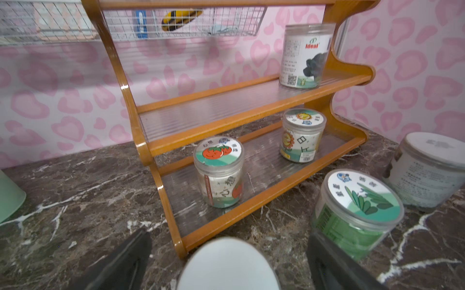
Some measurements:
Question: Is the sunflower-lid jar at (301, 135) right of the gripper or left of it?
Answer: right

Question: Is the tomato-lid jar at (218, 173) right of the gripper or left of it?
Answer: left

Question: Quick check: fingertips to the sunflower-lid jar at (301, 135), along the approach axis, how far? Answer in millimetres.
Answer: around 239 millimetres

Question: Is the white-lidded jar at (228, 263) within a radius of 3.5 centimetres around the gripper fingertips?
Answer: no

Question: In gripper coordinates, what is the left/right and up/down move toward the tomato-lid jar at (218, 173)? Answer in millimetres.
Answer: 12 millimetres left, then 54 millimetres down

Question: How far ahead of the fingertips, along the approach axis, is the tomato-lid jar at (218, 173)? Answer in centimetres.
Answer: around 13.1 centimetres

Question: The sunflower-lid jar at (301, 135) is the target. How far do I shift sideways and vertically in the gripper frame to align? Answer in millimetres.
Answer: 151 millimetres right, then 46 millimetres down

